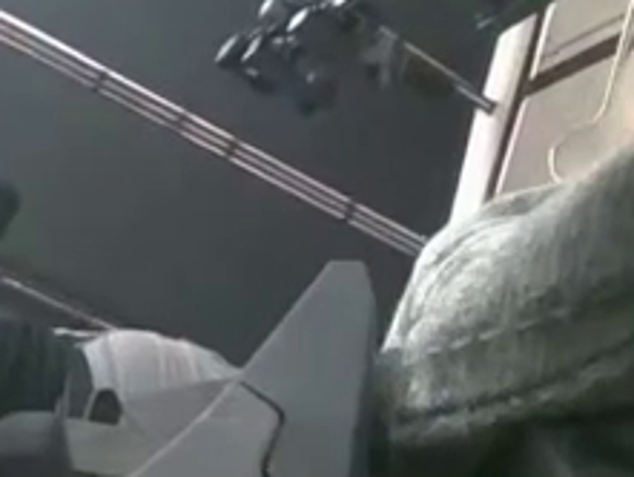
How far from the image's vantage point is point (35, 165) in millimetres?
2506

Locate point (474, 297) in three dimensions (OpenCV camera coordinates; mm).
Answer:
(14, 5, 83)

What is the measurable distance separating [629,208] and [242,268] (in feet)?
8.228

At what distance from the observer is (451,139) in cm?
280.9

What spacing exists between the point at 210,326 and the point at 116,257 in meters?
0.309

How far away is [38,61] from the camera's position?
256.0 cm

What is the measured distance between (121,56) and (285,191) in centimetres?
59.5

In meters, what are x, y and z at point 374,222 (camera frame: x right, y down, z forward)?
(0.164, -0.048, 2.688)

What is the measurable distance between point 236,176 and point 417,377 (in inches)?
100.60

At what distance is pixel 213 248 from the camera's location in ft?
8.424

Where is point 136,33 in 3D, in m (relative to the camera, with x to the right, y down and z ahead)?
(-0.511, -0.582, 2.632)

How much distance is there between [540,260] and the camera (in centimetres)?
8.0

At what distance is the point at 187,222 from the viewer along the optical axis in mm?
2566

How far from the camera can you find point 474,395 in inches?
3.21

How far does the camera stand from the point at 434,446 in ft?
0.276

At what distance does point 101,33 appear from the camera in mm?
2610

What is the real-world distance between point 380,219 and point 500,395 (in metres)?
2.627
